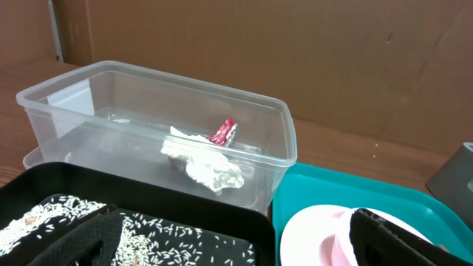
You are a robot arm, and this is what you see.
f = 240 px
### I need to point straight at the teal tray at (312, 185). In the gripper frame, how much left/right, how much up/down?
0.124 m to the right, 0.178 m down.

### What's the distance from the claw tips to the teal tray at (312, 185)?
About 0.327 m.

